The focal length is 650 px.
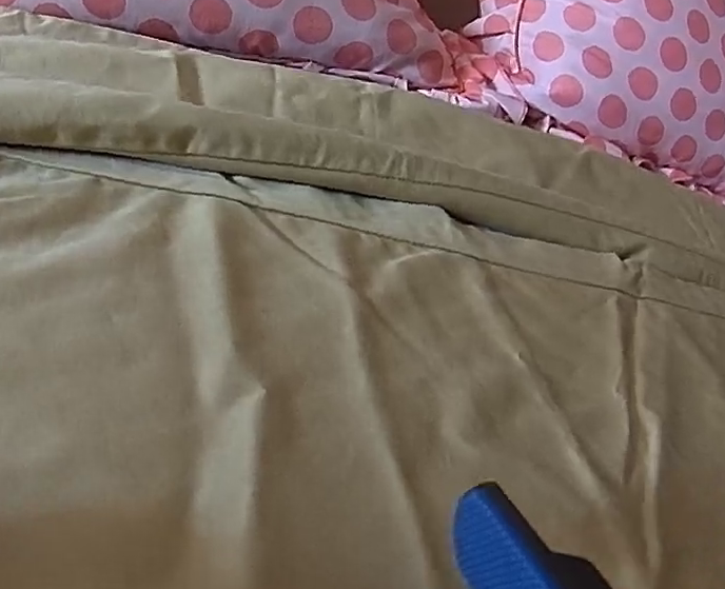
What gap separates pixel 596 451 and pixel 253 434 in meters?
0.107

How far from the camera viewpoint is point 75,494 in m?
0.117

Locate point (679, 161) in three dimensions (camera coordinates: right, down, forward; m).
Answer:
(0.299, -0.119, 0.539)

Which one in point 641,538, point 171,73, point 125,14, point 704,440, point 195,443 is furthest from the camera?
point 125,14

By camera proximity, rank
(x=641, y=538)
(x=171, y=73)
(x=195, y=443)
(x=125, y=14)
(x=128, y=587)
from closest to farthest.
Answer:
1. (x=128, y=587)
2. (x=195, y=443)
3. (x=641, y=538)
4. (x=171, y=73)
5. (x=125, y=14)

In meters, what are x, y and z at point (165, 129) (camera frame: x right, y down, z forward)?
(-0.072, -0.064, 0.232)

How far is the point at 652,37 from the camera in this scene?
48.3 cm

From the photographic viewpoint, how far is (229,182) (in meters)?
0.249

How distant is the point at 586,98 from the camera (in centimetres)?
49.9

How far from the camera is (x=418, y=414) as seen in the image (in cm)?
17.5

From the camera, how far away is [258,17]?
41.7 cm

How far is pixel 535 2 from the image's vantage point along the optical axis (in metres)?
0.515

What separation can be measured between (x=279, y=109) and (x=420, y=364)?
0.190m

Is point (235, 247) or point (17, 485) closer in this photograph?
point (17, 485)

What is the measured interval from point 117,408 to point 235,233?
0.307 feet

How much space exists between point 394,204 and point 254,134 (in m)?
0.069

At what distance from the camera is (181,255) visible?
7.91 inches

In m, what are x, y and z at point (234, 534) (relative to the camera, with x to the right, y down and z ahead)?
(-0.024, 0.049, 0.124)

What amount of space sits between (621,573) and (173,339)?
0.135 metres

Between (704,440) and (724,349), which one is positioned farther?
(724,349)

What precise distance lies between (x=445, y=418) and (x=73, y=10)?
1.177 feet

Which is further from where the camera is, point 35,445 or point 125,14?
point 125,14

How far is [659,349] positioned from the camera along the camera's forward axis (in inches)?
10.01
